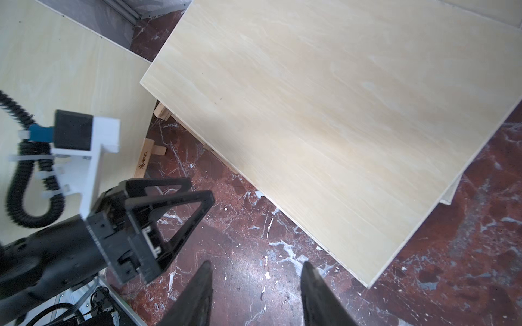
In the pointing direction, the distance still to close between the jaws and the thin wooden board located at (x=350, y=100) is 18cm.
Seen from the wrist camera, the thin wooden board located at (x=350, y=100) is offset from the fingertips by 12cm right.
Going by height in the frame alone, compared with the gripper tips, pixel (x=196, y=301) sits lower.
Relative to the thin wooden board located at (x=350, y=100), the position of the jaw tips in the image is lower.
